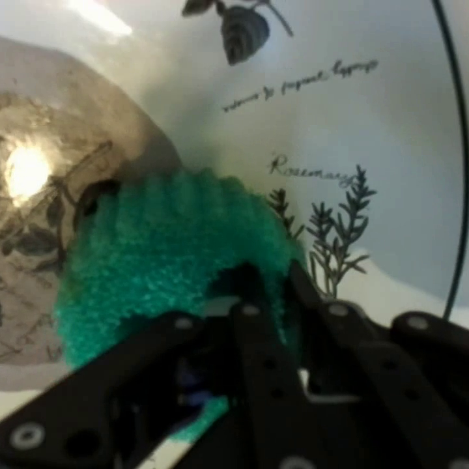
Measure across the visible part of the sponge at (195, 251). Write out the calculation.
True size ≈ 7.8 cm
Edge pixels: (60, 285), (285, 229)
Apparent size = √((285 − 60)² + (285 − 229)²) = 232 px
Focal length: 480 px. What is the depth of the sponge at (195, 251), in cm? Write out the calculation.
Depth = focal length × true size / apparent size = 480 × 7.8 / 232 = 16.1 cm
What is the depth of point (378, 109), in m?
0.14
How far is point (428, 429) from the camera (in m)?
0.08
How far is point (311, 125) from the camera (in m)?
0.15
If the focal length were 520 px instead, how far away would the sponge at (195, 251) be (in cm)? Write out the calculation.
Depth = focal length × true size / apparent size = 520 × 7.8 / 232 = 17.5 cm
